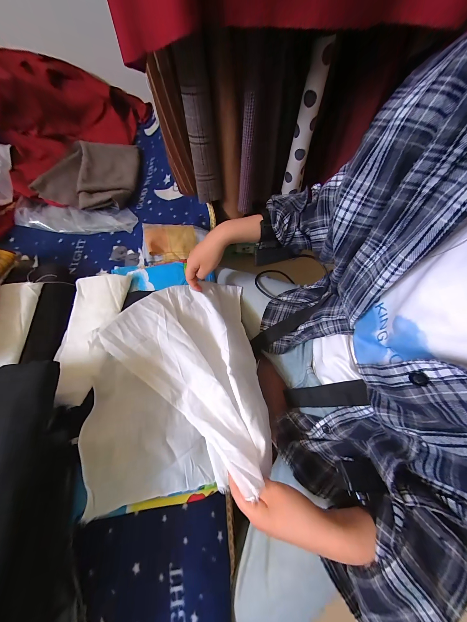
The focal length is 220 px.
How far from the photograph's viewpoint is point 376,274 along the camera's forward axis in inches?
8.86

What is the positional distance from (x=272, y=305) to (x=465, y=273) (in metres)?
0.322

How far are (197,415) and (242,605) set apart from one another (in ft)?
0.881

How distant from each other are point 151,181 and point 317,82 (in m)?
0.532

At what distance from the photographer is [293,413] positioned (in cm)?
39.6

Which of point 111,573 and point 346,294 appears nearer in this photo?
point 346,294

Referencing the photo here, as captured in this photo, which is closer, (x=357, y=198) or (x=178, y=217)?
(x=357, y=198)

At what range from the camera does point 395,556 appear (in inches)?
8.00

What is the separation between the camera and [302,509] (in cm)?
25.3

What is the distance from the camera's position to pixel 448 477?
7.15 inches

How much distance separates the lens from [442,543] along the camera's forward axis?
0.678 feet

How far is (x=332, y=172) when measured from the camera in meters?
0.573

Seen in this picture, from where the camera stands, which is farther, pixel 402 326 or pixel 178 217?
pixel 178 217

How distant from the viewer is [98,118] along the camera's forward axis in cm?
79.0

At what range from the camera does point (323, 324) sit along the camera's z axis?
0.344 m

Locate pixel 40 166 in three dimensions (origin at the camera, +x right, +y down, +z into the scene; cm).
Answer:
(-60.0, -45.2, 69.8)

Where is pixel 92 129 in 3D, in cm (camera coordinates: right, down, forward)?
(-51.4, -66.5, 82.0)

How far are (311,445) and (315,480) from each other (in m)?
0.050

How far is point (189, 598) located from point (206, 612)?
0.100 ft

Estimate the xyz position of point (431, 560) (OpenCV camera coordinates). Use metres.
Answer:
(0.178, 0.225, 0.202)

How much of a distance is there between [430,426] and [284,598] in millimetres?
339

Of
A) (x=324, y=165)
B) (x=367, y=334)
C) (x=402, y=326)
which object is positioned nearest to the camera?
(x=402, y=326)

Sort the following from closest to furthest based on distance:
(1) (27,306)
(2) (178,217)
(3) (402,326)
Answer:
(3) (402,326), (1) (27,306), (2) (178,217)
